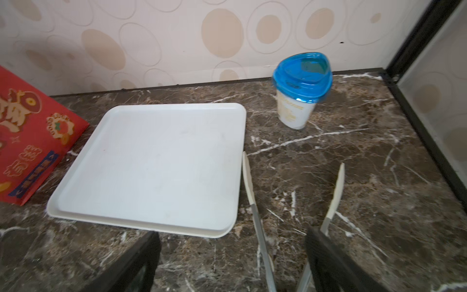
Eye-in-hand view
Laterally, the blue-lidded cup @ (302, 76) lies away from the gripper tips by 4.5 in to the right.
For alignment with the white tray @ (153, 174), the direction of travel is left.
The camera sees the blue-lidded cup @ (302, 76) at a depth of 10.4 in.
To point straight at the blue-lidded cup @ (302, 76), the robot's hand shifts in its camera picture up.
The forward offset of the white tray @ (153, 174) from the gripper's fingertips along the approach axis is 8.3 in.
